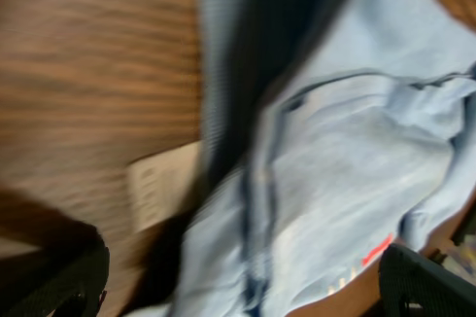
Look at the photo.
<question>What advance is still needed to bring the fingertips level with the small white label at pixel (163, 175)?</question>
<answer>1.3 cm</answer>
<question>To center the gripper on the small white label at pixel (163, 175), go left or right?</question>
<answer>left</answer>
